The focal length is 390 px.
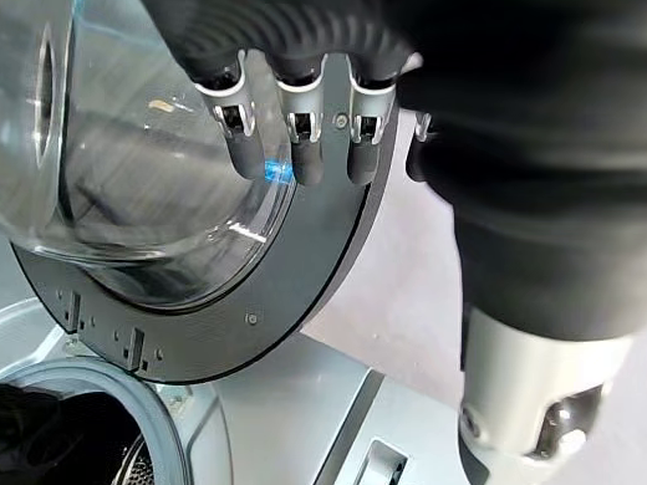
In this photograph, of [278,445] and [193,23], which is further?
[278,445]

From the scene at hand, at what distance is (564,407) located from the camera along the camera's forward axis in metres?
0.081

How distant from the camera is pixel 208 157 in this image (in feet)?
1.098

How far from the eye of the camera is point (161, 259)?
0.358 metres

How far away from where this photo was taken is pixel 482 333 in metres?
0.086

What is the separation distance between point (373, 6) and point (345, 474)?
1.127 feet

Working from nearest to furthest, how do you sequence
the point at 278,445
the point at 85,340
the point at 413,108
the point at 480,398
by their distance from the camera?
the point at 413,108 → the point at 480,398 → the point at 278,445 → the point at 85,340

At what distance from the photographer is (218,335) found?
327 millimetres

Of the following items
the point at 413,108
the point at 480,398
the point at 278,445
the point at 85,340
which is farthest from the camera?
the point at 85,340

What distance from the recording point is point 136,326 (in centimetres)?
37.0

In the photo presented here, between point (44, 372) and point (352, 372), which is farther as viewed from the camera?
point (44, 372)

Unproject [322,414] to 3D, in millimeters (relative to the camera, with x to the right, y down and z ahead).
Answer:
(0, 157, 345)

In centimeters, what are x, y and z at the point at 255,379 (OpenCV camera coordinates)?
(-6.5, 13.3, 37.5)

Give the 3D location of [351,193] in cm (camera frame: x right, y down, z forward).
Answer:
(2.0, -3.3, 26.4)

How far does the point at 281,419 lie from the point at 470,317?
0.309 metres

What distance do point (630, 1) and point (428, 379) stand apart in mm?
842

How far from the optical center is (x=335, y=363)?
14.41 inches

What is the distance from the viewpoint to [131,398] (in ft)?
1.307

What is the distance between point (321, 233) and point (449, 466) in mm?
223

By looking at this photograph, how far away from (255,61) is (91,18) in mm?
152

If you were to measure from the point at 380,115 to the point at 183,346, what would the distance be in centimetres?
28.5

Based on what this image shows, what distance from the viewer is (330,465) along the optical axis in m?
0.323

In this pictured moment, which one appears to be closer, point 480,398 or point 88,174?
point 480,398
